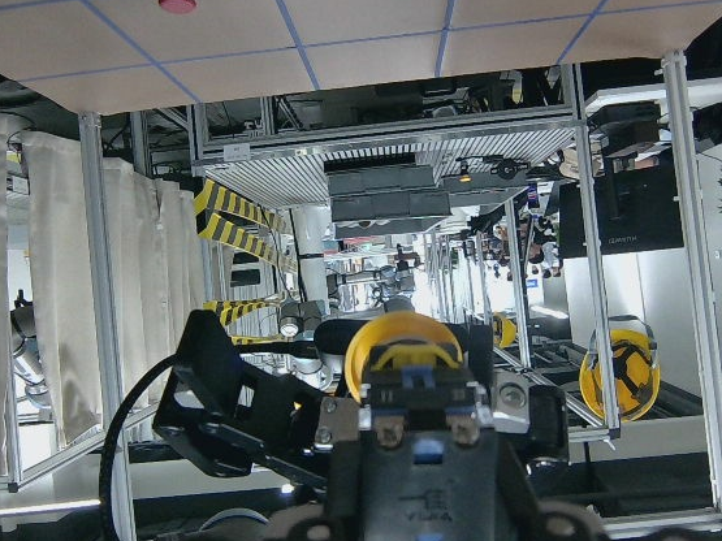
[request] How far does the surface at (x=407, y=39) sit from the surface at (x=589, y=109)? Give it in m.
[reply] The surface at (x=407, y=39) lies at a distance from the surface at (x=589, y=109) of about 1.01 m.
[request] The surface at (x=106, y=340) and the surface at (x=589, y=109): which one is nearer to the camera?
[reply] Out of the surface at (x=106, y=340) and the surface at (x=589, y=109), closest to the camera is the surface at (x=106, y=340).
[request] How distant is the surface at (x=420, y=449) from the surface at (x=99, y=271)? Give it in m.
[reply] The surface at (x=420, y=449) lies at a distance from the surface at (x=99, y=271) of about 1.22 m.
[request] What's the depth of the surface at (x=397, y=126) in this frame? Give it in m.
[reply] The camera sees the surface at (x=397, y=126) at a depth of 1.77 m.
[request] How much further from the lens than the surface at (x=407, y=39) is the surface at (x=99, y=271)? Give it in m.
[reply] The extra depth of the surface at (x=99, y=271) over the surface at (x=407, y=39) is 0.25 m.
[request] The surface at (x=494, y=528) — depth? Give it in m.
[reply] From the lens, the surface at (x=494, y=528) is about 0.13 m away.
[request] More than 0.3 m between the camera and the surface at (x=420, y=449)?
[reply] no
